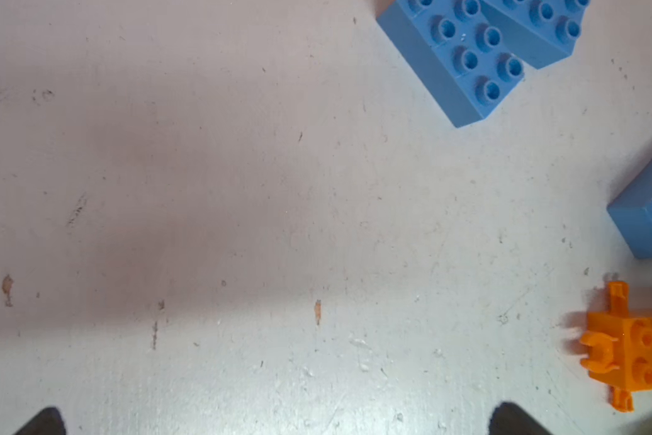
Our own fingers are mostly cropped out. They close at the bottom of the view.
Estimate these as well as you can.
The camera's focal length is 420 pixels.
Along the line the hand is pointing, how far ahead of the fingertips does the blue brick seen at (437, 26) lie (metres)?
0.129
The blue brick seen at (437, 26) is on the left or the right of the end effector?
right
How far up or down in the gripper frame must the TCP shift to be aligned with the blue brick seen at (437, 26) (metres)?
0.067 up
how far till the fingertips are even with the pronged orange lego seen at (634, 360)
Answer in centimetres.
8.5
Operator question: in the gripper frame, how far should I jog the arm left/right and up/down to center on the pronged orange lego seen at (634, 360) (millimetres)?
175 right, 70 down
